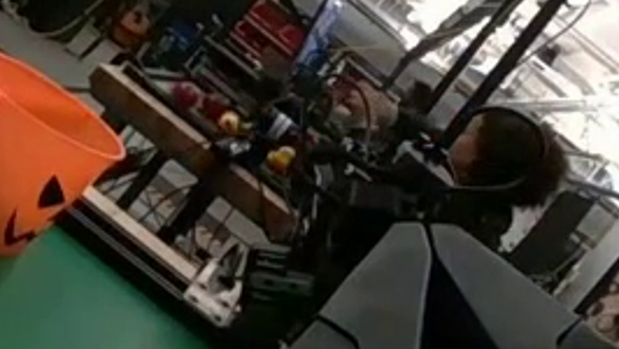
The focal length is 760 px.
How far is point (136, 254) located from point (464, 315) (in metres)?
0.760

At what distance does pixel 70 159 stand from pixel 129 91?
1.242 meters

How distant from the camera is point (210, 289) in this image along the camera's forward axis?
0.823 m

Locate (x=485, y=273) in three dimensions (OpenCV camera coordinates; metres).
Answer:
(0.020, 0.011, 0.087)

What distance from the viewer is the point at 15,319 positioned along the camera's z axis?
553 millimetres

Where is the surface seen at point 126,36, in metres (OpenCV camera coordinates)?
(-1.247, -0.955, 5.244)

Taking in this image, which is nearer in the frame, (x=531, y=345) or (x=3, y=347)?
(x=531, y=345)

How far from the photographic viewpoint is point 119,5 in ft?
17.161

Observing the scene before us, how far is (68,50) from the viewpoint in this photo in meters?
5.315

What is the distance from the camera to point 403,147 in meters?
0.650

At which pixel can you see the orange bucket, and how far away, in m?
[8, 150], 0.570 m

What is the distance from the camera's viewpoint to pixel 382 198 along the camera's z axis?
58.8 centimetres

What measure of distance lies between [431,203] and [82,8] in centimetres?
500.9

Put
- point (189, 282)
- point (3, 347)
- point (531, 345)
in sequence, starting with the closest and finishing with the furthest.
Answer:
point (531, 345)
point (3, 347)
point (189, 282)

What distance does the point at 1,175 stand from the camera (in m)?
0.578

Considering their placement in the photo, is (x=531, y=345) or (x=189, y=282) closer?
(x=531, y=345)

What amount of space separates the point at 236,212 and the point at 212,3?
3.573 metres

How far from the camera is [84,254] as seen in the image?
28.97 inches
